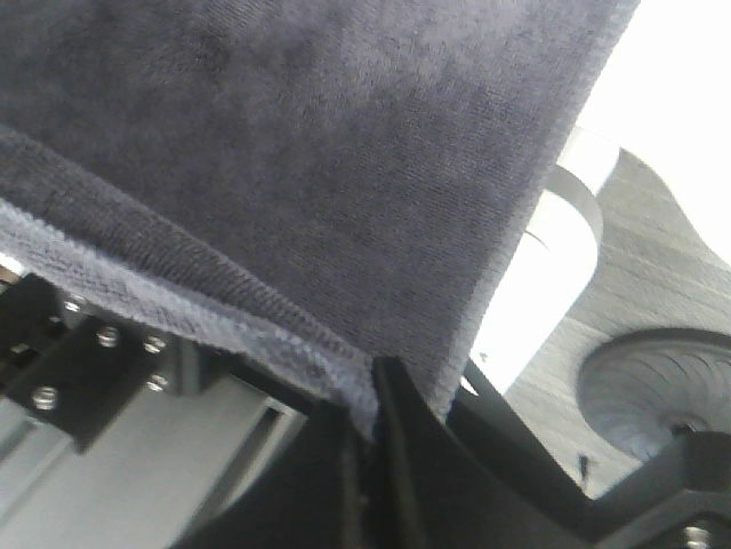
I'd like the distance from the camera to pixel (603,324). In metres, please. Somewhere near 1.202m.
Could you estimate how far pixel (728,360) is from the camera? In metres, please. 1.109m or so.
Taking depth into account, what's the distance between pixel (221,444) and pixel (728,360)? In metres, please. The distance is about 1.081m.
